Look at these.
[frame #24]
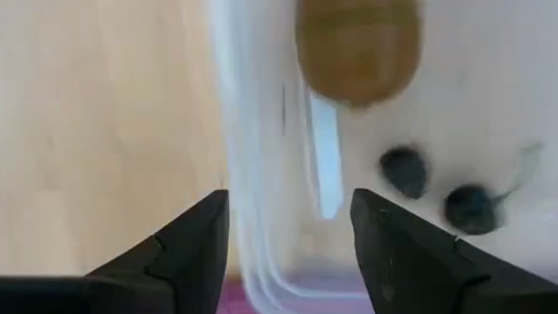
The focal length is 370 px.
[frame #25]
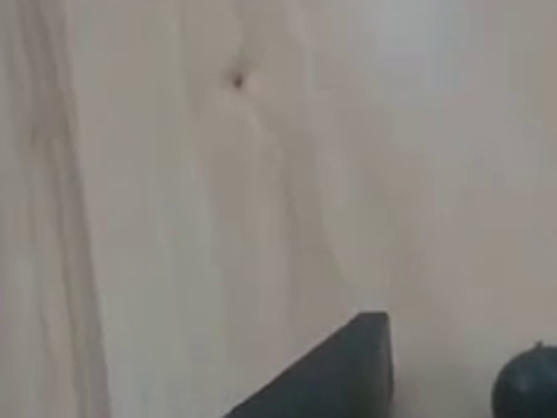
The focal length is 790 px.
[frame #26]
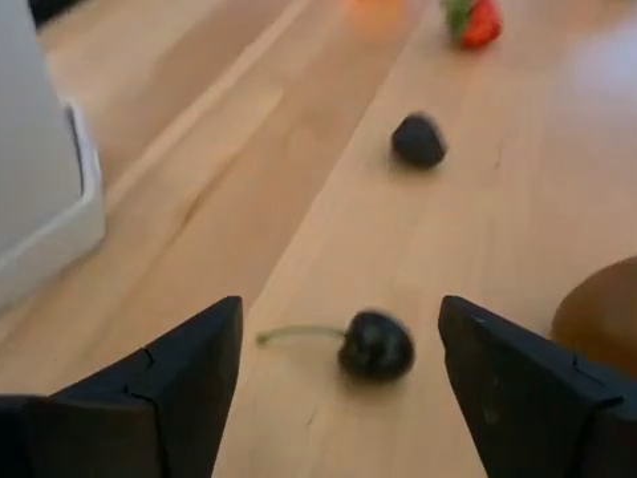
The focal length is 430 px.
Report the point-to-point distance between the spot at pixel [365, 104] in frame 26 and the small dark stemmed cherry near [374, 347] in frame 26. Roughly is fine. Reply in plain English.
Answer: Looks like 153 mm.
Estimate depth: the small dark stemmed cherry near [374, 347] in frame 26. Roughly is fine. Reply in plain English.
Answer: That's 144 mm.
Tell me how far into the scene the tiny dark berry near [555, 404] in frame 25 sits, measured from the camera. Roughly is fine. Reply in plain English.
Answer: Estimated at 83 mm.
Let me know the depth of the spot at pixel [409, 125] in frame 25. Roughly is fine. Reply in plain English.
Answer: The depth is 122 mm.
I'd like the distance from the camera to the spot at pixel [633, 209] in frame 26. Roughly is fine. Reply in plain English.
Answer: Its depth is about 208 mm.
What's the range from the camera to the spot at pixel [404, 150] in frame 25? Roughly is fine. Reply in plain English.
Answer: Close to 120 mm.
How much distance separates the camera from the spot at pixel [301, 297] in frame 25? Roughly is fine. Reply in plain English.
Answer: 111 mm from the camera.
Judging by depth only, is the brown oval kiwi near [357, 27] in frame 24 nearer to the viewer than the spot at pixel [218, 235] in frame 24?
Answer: no
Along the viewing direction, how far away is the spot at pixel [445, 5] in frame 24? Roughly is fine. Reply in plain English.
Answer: Close to 178 mm.
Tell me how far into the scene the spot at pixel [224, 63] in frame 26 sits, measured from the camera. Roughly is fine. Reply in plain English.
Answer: 267 mm, roughly.
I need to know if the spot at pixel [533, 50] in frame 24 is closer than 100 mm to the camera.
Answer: no
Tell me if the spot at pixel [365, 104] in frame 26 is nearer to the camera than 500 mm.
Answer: yes
